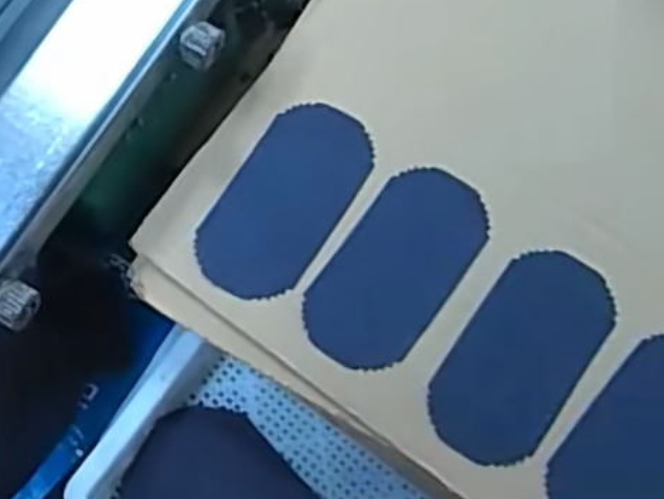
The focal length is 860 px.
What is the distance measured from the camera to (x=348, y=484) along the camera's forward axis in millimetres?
557

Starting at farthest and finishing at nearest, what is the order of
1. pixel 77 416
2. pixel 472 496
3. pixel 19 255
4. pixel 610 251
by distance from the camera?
pixel 77 416 > pixel 610 251 > pixel 472 496 > pixel 19 255

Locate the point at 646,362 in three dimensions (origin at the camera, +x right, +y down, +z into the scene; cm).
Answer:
(17.3, 6.4, 52.5)

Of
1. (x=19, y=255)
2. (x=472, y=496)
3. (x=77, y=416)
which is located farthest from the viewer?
(x=77, y=416)

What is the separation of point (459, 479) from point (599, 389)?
98 millimetres

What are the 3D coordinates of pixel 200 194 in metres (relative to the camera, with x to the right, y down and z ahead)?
(-0.080, -0.033, 0.519)

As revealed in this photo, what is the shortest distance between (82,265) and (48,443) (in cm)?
14.0

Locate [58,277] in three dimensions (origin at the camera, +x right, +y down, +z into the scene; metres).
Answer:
(-0.214, 0.021, 0.656)

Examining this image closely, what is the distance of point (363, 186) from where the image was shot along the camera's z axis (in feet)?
1.759

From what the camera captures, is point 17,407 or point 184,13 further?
point 17,407

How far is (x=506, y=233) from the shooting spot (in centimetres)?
53.6

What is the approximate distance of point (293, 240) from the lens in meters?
0.525

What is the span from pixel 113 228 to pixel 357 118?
22.0 cm

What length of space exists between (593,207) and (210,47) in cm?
24.5

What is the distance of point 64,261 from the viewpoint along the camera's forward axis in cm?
66.3

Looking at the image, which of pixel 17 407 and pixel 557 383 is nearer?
pixel 557 383

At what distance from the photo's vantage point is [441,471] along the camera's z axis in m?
0.484

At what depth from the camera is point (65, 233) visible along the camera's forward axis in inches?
26.53

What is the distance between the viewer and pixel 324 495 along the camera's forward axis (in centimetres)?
56.2

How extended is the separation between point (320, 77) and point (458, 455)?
242 millimetres

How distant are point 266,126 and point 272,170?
0.028 m

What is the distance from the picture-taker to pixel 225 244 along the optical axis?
1.702 feet

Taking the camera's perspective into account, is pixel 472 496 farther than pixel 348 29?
No
